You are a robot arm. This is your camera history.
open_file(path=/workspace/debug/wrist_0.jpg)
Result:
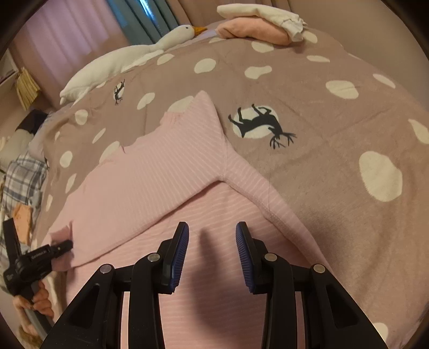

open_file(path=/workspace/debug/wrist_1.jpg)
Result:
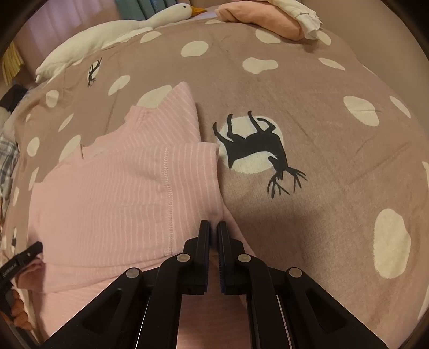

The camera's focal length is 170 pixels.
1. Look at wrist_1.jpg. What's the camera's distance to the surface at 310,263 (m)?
0.096m
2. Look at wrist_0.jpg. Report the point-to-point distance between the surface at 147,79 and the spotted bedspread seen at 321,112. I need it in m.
0.509m
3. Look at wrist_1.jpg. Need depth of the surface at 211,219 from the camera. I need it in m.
0.114m
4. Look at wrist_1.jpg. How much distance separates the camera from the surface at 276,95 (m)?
0.182m
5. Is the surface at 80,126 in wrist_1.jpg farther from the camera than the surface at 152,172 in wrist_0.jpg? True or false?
true
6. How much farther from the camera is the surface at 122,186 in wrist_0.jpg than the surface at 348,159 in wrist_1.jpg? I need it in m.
0.106m
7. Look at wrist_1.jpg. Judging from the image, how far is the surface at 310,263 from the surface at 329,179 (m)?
0.075m
